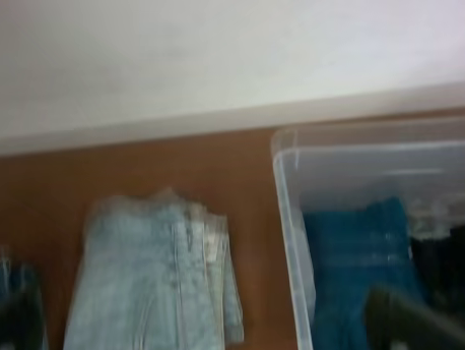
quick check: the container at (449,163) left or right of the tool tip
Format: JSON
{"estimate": "right"}

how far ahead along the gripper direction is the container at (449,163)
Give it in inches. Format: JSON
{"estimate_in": 12.1}

